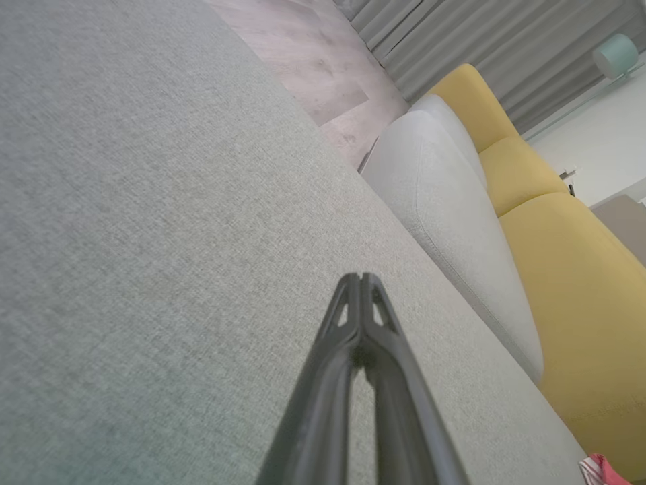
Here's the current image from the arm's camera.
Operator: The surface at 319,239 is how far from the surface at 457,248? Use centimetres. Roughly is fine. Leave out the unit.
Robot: 47
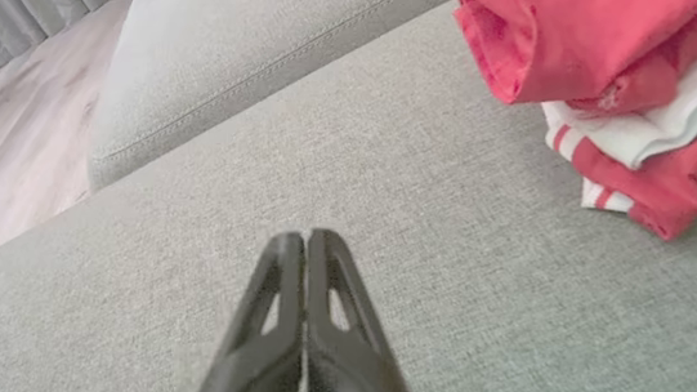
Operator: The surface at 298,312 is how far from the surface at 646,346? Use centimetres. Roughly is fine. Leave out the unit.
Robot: 12
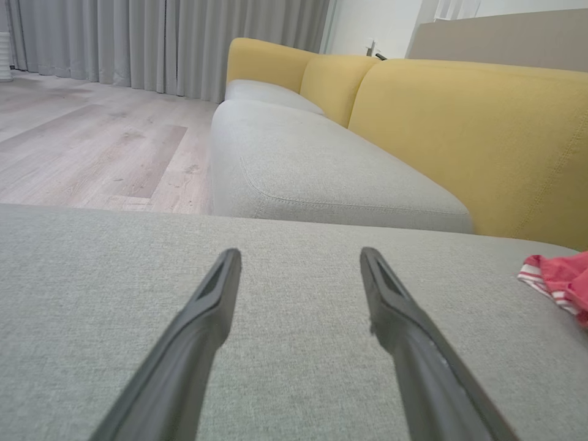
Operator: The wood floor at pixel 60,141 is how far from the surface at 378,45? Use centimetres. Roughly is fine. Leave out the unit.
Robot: 194
